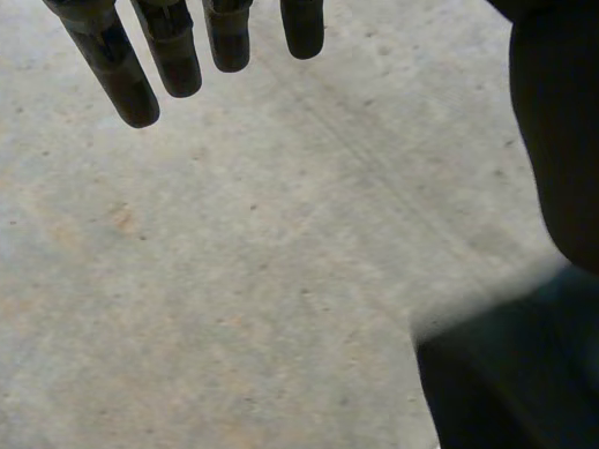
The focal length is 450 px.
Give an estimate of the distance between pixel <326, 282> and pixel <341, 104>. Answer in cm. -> The distance is about 20.8 cm.
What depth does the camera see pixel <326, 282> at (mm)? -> Pixel <326, 282> sits about 491 mm away.
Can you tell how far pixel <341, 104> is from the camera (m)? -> I'd estimate 0.531 m.
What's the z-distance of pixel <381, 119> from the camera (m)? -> Around 0.528 m.
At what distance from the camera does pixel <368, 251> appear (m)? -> Roughly 0.499 m from the viewpoint.
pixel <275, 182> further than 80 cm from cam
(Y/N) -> N.
